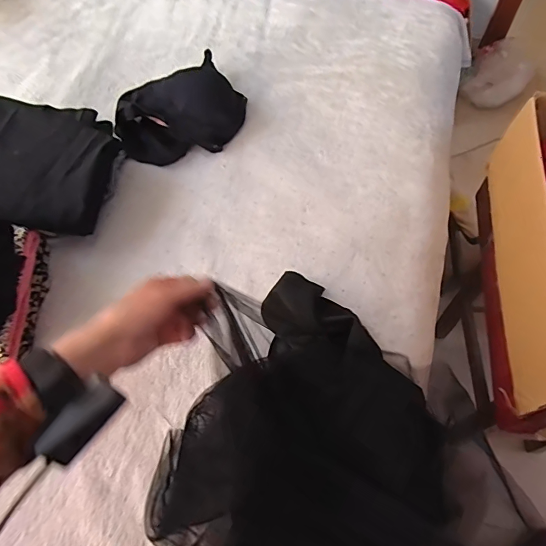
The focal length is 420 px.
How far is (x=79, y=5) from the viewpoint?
868 mm

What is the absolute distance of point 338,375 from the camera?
0.471 m

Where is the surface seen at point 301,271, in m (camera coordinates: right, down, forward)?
(0.043, -0.001, 0.603)

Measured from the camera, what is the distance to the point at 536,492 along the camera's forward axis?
1.003 metres

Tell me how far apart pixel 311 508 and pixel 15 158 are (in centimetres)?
59.5

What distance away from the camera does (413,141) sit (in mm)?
708

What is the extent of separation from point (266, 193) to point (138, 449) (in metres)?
0.402

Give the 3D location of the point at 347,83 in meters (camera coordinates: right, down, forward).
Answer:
(0.135, -0.338, 0.757)

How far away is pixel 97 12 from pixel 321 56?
1.512ft

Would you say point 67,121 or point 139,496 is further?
point 67,121

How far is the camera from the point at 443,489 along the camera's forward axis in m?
0.404

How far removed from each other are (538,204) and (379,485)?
0.411 meters

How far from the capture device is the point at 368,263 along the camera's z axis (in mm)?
601

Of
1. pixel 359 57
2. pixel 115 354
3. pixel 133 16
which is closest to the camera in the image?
pixel 115 354

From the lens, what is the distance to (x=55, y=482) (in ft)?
1.595

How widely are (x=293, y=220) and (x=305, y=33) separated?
418mm

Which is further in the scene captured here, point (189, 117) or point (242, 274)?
point (189, 117)

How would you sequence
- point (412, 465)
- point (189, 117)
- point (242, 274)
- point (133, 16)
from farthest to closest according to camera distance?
point (133, 16)
point (189, 117)
point (242, 274)
point (412, 465)

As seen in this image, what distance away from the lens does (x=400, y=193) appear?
661mm

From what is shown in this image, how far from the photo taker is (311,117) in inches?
28.89

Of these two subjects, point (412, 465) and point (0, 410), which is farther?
point (412, 465)

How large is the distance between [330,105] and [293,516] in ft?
2.085

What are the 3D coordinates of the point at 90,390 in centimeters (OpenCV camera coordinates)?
(-14.5, 9.5, 33.9)
